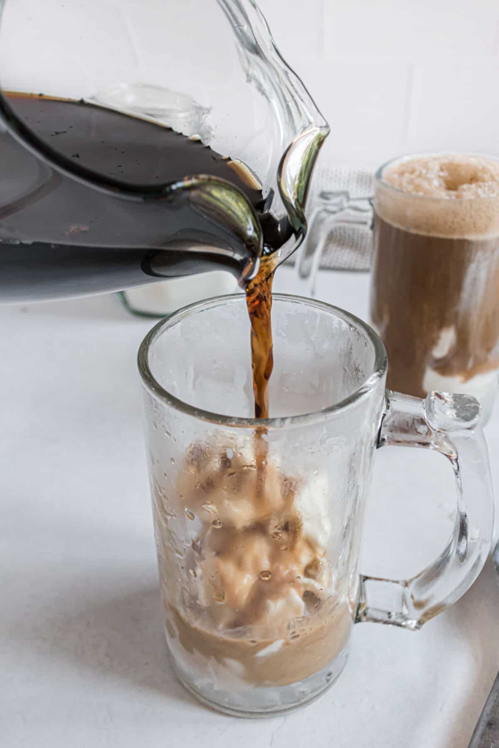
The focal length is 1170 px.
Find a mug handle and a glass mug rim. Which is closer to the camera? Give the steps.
Mug handle: at (472, 508), depth ≈ 42.8 cm
Glass mug rim: at (256, 423), depth ≈ 38.6 cm
Depths: 38.6 < 42.8
Closer: glass mug rim
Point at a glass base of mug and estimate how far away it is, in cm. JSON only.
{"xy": [263, 694], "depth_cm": 44.2}
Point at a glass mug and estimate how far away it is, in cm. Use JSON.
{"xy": [288, 498], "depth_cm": 41.9}
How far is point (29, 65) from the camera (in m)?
0.421
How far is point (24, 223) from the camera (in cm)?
41.4
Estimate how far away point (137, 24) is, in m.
0.437
